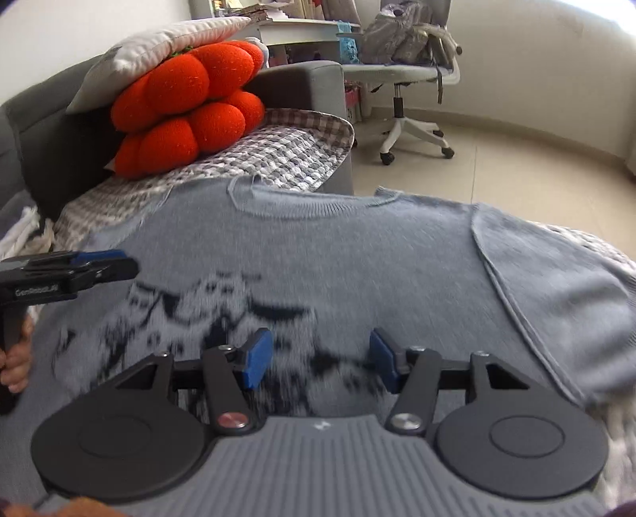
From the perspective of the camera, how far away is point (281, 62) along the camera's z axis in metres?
1.38

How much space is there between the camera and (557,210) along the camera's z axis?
2.889ft

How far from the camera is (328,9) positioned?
138.0cm

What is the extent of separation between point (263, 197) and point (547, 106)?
2019 mm

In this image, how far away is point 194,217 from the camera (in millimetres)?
289

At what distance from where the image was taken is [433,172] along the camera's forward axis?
1.18m

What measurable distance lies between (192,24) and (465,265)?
692 mm

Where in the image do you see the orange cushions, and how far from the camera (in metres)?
(191, 107), 0.480 metres

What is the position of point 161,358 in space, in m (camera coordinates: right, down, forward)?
(-0.049, 0.029, 0.079)

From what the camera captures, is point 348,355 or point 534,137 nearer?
point 348,355

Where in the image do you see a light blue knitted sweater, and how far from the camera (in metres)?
(318,247), 0.223 metres

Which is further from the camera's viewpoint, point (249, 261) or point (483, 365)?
point (249, 261)

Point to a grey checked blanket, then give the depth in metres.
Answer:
(278, 159), 0.518 metres

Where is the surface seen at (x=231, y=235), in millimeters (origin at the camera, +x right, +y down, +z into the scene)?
(-79, -26, 257)

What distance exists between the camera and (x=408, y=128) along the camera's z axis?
133.4 centimetres

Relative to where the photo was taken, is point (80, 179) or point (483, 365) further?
point (80, 179)

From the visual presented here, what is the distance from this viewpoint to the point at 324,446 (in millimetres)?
50

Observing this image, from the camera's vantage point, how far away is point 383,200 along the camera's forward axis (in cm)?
27.3

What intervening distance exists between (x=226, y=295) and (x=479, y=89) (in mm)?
2027

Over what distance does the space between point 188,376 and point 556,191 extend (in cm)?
147.1
